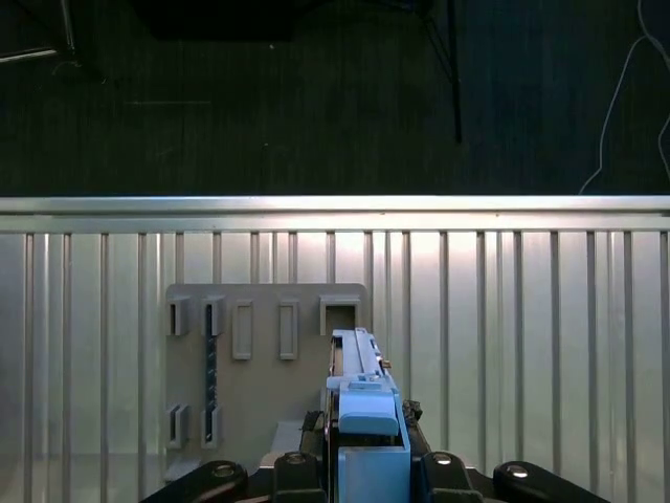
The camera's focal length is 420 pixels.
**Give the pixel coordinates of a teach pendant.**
I can't answer that: there isn't a teach pendant in the photo.

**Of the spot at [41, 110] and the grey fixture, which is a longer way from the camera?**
the spot at [41, 110]

